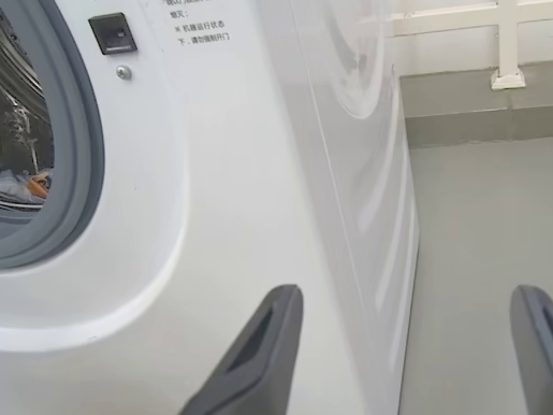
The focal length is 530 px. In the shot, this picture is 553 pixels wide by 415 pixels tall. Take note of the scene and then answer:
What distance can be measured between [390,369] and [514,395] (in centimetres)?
14.8

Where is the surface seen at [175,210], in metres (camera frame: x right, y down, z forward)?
(-0.066, 0.003, 0.382)

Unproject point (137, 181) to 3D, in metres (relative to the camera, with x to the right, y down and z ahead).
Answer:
(-0.093, -0.017, 0.391)

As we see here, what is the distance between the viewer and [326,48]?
38.0 cm

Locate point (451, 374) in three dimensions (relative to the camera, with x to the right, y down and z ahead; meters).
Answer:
(0.207, 0.201, 0.595)

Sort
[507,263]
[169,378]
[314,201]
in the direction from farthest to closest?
[507,263] → [169,378] → [314,201]

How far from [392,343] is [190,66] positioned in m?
0.395

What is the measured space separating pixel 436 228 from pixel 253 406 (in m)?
0.821

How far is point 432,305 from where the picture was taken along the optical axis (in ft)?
2.302

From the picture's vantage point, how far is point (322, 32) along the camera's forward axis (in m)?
0.372

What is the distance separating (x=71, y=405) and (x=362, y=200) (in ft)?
1.112

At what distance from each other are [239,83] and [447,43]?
3.076ft

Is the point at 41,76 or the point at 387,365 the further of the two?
the point at 387,365

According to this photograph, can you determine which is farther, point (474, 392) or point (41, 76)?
point (474, 392)

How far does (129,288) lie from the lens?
0.449m

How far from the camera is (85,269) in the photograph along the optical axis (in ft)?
1.507

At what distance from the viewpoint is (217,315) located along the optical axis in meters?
0.417

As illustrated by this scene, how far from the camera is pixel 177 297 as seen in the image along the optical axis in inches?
16.36

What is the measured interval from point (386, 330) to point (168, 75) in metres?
0.341

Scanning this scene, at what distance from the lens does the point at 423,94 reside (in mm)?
1110

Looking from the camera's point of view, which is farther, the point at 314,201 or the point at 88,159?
the point at 88,159

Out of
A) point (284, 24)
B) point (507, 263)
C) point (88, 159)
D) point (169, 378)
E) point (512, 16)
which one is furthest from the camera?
point (512, 16)

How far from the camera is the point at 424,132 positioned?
1.051 m
